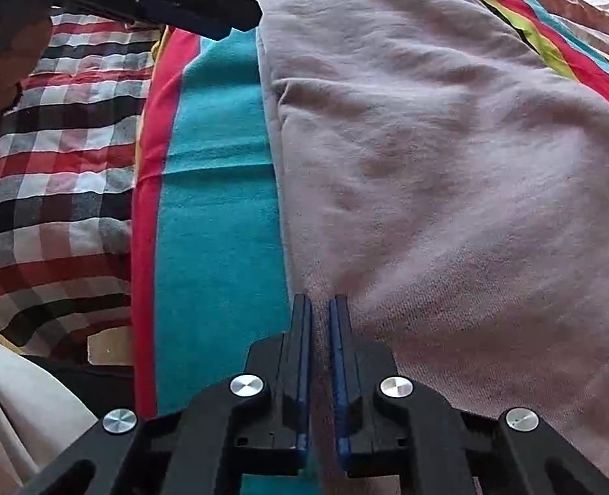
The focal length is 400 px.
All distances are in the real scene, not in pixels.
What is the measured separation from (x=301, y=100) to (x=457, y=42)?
0.414 feet

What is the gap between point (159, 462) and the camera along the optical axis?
0.070 meters

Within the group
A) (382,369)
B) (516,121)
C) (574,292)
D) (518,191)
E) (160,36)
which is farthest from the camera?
(160,36)

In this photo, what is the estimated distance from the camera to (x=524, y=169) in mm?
171

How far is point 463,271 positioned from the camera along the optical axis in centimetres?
14.4

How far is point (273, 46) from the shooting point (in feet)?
0.754

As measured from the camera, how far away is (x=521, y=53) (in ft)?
0.734

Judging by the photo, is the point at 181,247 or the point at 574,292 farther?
the point at 181,247

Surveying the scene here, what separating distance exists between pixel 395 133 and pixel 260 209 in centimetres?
7.4

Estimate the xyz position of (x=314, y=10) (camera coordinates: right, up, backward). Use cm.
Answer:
(0.7, 16.8, -25.4)

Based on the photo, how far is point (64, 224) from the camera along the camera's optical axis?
39.4 centimetres

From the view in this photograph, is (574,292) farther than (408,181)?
No

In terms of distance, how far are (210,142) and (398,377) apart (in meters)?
0.161

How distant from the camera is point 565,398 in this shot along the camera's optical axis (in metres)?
0.123

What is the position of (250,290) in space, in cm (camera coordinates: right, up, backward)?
(-2.2, -1.7, -16.1)

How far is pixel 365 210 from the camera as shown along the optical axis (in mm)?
165
